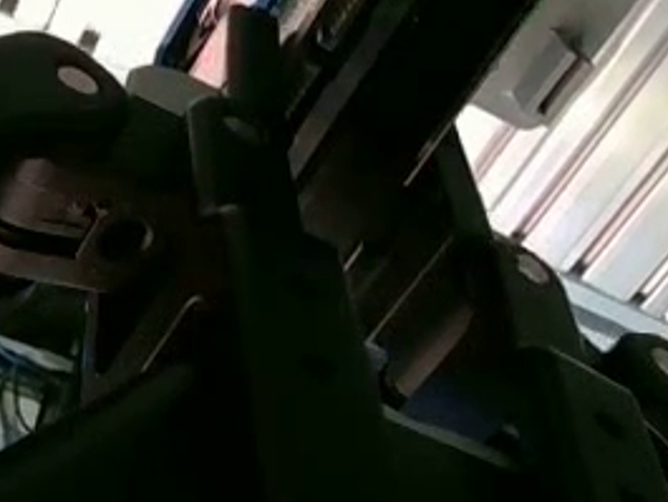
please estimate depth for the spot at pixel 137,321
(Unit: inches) 4.3 in.
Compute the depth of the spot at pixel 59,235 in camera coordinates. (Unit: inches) 4.2 in.
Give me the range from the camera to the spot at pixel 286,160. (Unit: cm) 11.3 cm.
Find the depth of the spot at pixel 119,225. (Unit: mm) 108 mm.
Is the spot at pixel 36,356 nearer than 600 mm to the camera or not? No.
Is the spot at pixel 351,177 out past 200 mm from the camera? No.
